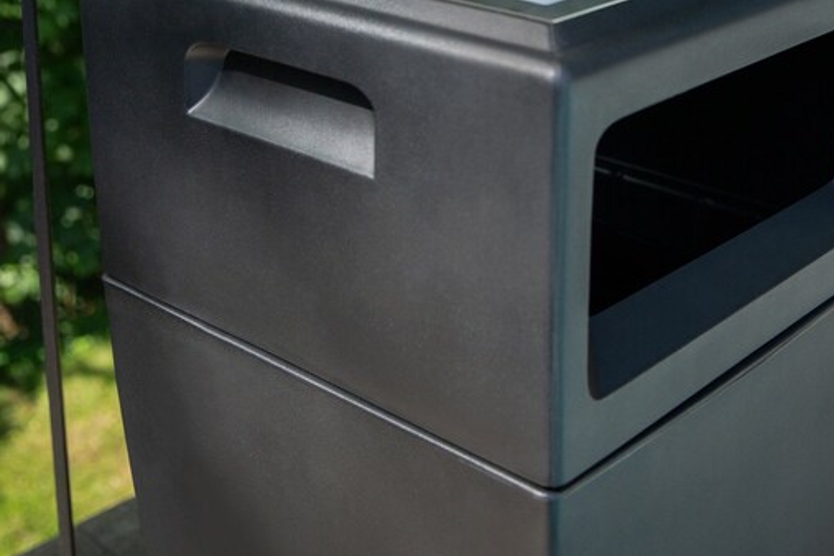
> Where along the depth axis is the handle cutout at column 282, row 106, counting from the camera? Tell me briefly.
The handle cutout at column 282, row 106 sits about 1.50 m away.
